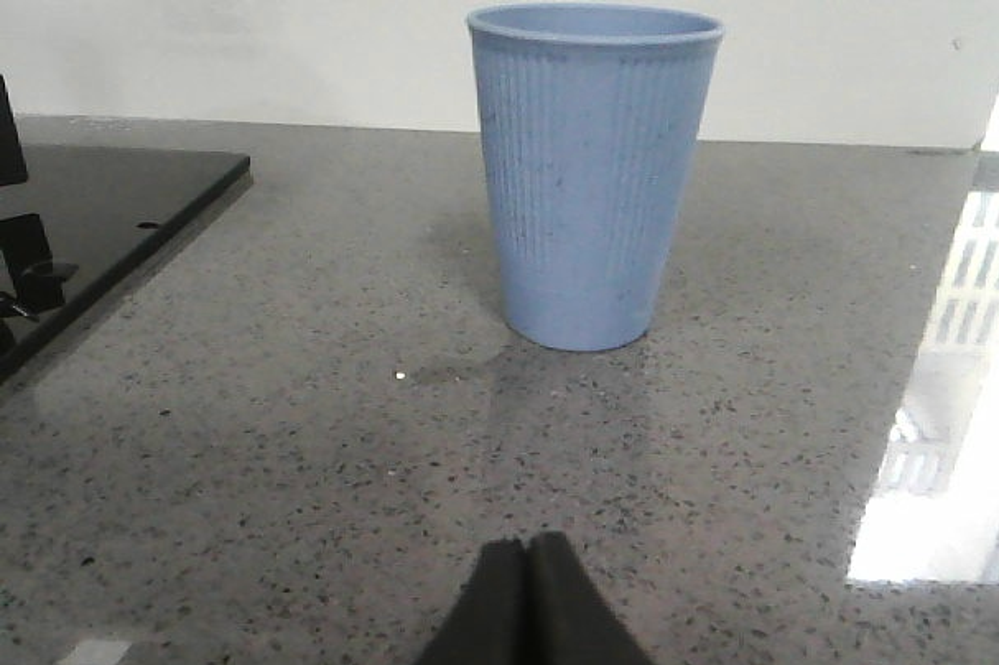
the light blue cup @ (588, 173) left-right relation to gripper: right
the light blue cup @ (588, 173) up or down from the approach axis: up
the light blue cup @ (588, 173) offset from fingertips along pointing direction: 0.15 meters
